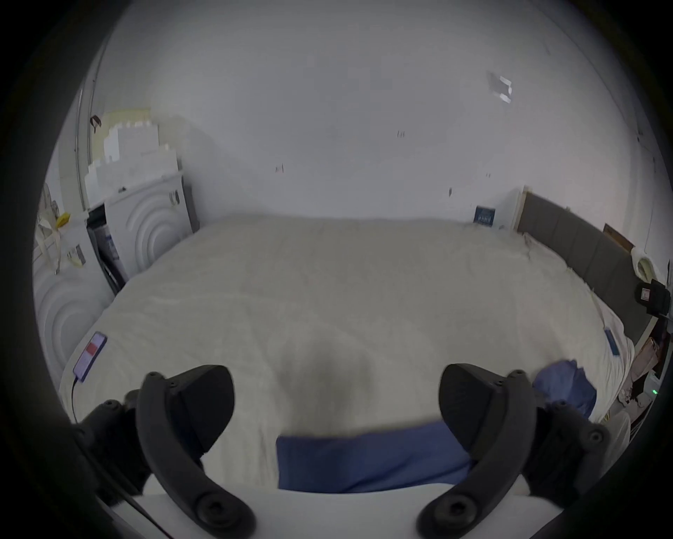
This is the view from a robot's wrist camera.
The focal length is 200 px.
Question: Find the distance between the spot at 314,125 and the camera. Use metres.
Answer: 0.837 m

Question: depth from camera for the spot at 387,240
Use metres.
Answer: 0.781 m

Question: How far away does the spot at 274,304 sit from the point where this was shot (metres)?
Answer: 0.449 m

